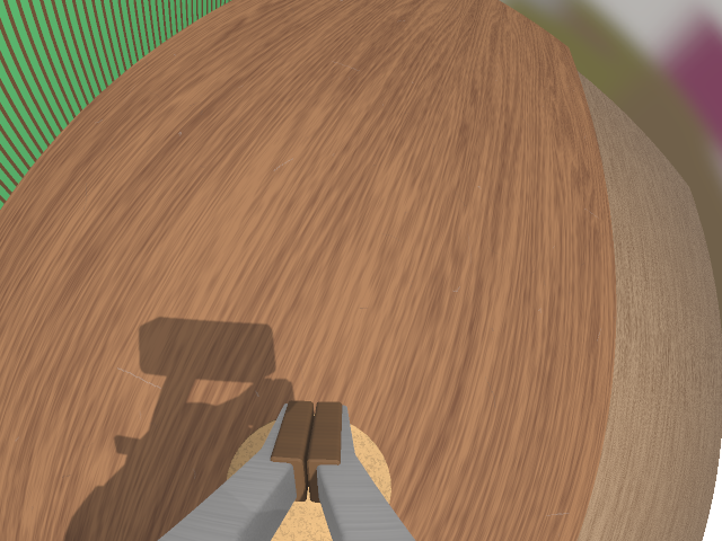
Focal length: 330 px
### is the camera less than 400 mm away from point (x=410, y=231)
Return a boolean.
True

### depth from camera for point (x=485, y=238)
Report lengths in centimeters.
Roughly 24.0 cm.

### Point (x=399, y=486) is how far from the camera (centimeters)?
Roughly 16.1 cm.

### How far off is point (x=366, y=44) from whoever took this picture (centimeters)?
Roughly 29.8 cm.

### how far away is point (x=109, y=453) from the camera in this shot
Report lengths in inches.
Roughly 4.9 in.

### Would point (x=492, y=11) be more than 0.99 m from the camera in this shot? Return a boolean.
False

